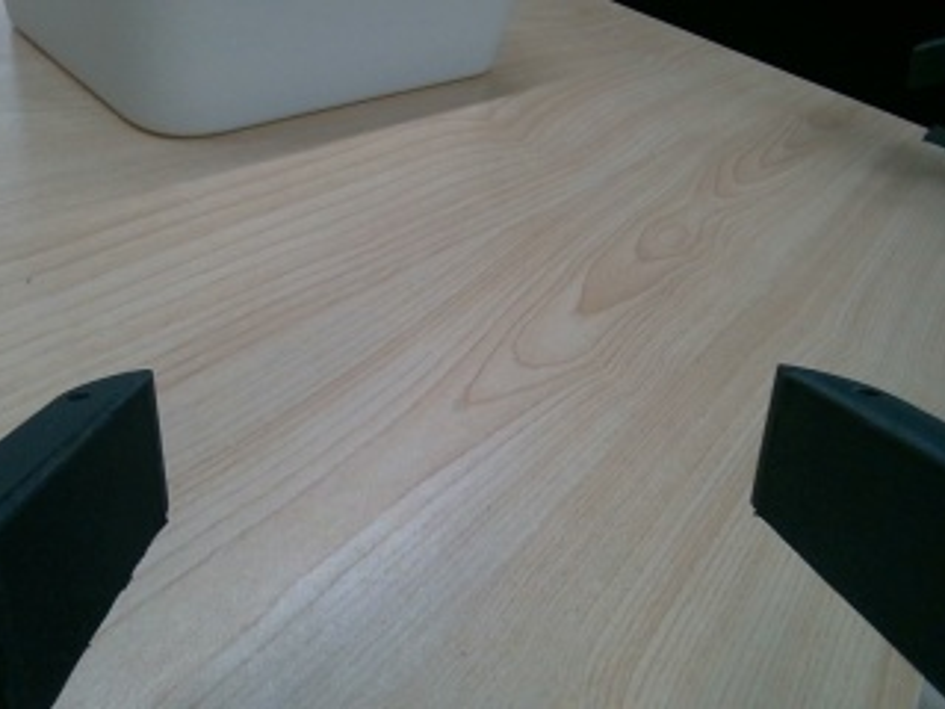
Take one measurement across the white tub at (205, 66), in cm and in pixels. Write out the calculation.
True span: about 23.2 cm
Opposite edges: (63, 67), (488, 67)
Span in the image = 488 - 63 = 425 px
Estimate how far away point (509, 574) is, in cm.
15.5
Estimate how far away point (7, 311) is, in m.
0.186
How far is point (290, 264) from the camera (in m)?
0.226
